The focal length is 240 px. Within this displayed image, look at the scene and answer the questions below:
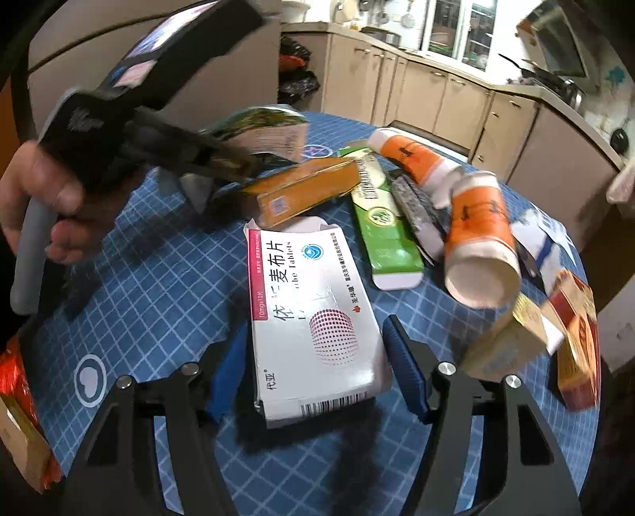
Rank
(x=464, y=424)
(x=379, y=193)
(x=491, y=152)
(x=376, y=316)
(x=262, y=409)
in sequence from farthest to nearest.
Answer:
(x=491, y=152)
(x=379, y=193)
(x=376, y=316)
(x=262, y=409)
(x=464, y=424)

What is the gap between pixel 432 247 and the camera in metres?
0.151

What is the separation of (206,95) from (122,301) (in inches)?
17.04

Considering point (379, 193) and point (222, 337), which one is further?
point (379, 193)

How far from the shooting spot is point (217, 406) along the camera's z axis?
65 millimetres

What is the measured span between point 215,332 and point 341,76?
1.139 metres

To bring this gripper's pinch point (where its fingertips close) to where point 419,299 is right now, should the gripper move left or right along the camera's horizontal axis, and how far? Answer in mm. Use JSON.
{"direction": "right", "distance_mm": 65}

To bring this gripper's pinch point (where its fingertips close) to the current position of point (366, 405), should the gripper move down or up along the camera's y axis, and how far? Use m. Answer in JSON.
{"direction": "down", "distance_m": 0.036}

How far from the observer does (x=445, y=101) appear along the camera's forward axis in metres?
1.599

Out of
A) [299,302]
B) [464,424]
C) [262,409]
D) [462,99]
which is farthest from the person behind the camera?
[462,99]

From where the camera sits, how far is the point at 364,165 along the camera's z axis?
212mm

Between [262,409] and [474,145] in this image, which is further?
[474,145]

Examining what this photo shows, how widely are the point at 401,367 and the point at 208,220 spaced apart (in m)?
0.177

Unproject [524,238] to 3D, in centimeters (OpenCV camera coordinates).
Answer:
(18.0, -2.0, 15.6)

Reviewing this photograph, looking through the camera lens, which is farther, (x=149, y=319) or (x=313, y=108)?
(x=313, y=108)

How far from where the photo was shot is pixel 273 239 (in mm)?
139

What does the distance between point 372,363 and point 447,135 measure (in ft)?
7.943

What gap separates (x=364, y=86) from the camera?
1069 mm

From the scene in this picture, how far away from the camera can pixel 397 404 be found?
0.349ft

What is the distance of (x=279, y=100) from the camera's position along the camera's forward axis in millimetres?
777

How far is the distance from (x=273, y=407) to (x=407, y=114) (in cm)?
249.4

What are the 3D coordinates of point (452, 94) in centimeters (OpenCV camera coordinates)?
(116.7, -147.3, 151.8)

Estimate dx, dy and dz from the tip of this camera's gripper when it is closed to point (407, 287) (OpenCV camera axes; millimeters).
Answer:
(57, -20, 23)

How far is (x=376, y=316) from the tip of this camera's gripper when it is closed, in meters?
0.035

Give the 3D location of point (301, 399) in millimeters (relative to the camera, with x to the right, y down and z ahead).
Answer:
(-7, 55, 86)

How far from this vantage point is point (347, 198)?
0.211 m
